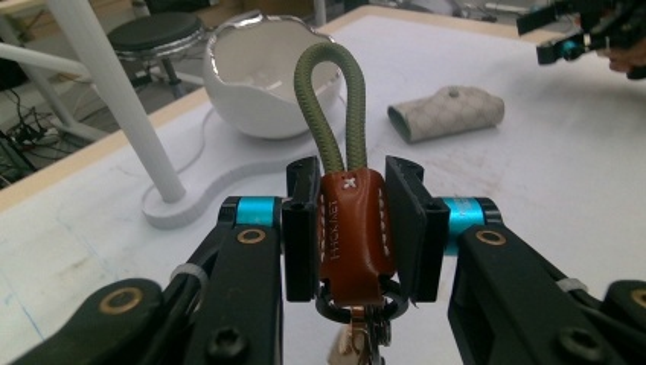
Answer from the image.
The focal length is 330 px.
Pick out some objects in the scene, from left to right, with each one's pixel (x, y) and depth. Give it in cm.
- white stand: [76, 19], 17.9 cm
- black round stool: [156, 35], 100.5 cm
- white stand: [224, 157], 33.1 cm
- white ceramic bowl: [249, 61], 34.7 cm

